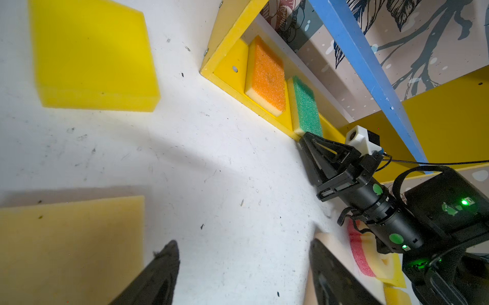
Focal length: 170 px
1. To reach the pale yellow sponge at x=94, y=67, does the green sponge at x=304, y=112 need to go left or right, judging by the image?
left
2. right or left: where does the salmon sponge at x=265, y=74 have to go to get to the pale yellow sponge at x=94, y=67?
left
3. Hey, if I want the gripper to keep clear of the salmon sponge at x=265, y=74, should it head down or up in the picture?
down
4. Is the pale yellow sponge at x=94, y=67 supposed to come closer to the camera or go farther from the camera to get to the green sponge at x=304, y=112?
farther
